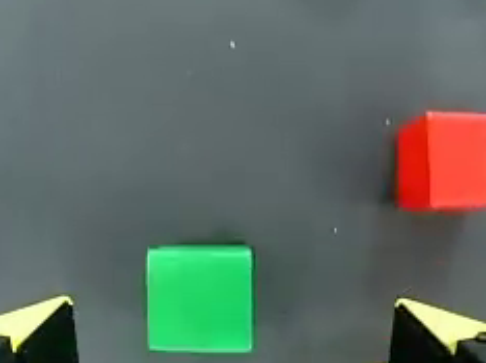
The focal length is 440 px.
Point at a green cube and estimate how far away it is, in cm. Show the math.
Pixel: (198, 299)
Edges: (146, 299), (254, 299)
Apparent span = 254 - 146 = 108 px
Physical span ~ 3.1 cm
Depth = focal length * physical span / apparent span = 440 * 3.1 / 108 = 12.6 cm
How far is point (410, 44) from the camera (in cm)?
16.0
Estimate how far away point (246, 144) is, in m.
0.155
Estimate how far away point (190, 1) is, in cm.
16.5
